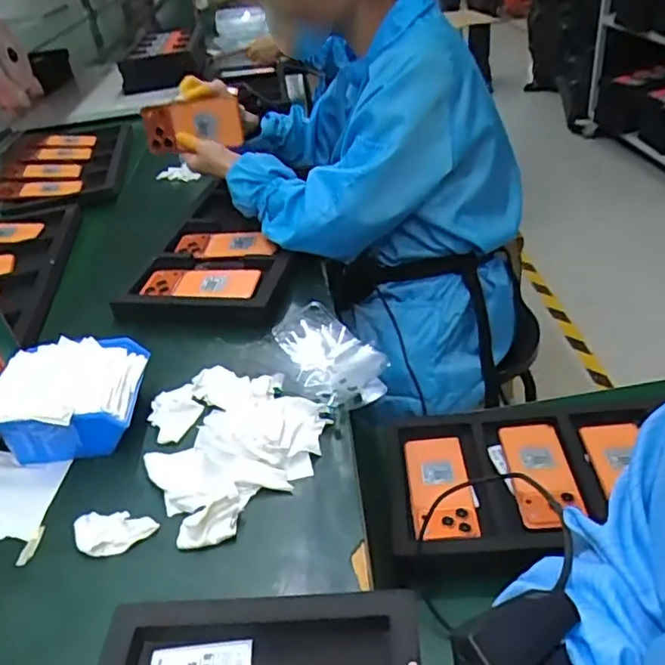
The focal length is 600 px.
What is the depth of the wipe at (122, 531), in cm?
52.9
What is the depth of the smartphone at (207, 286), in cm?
84.2
